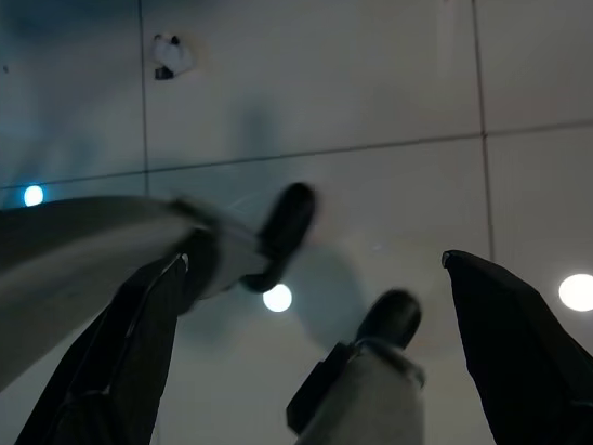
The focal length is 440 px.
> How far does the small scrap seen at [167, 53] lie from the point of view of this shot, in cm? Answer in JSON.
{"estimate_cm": 77.6}
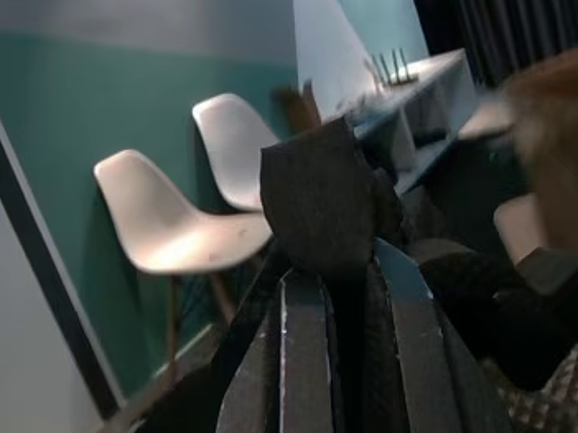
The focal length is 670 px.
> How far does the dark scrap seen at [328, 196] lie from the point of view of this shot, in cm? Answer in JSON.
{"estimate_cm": 11.1}
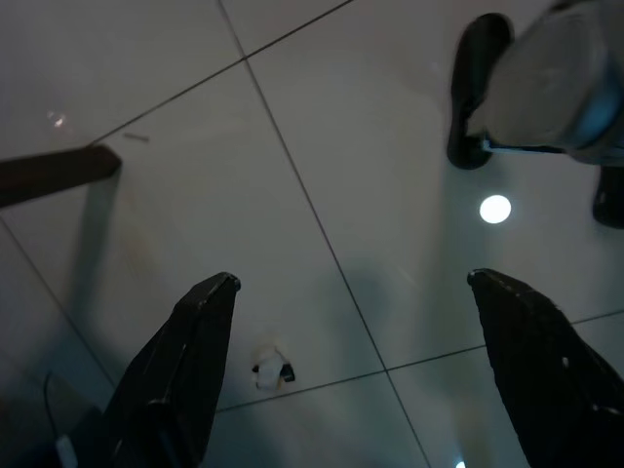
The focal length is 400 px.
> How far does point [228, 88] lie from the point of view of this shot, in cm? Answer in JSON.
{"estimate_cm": 59.8}
